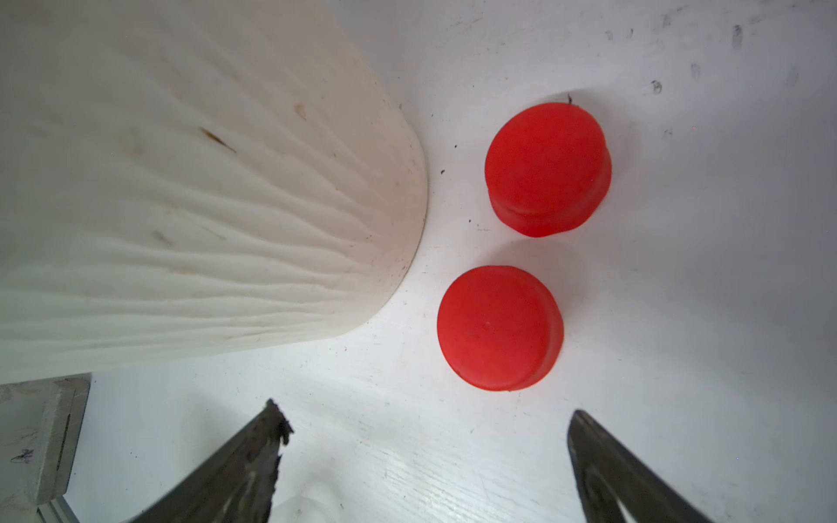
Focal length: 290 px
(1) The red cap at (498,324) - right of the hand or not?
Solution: yes
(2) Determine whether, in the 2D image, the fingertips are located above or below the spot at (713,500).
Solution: In the 2D image, the fingertips are above the spot at (713,500).
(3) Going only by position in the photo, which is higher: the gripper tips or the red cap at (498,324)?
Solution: In the photo, the red cap at (498,324) appears higher than the gripper tips.
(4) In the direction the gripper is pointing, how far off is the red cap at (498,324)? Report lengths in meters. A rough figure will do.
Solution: The red cap at (498,324): 0.07 m.
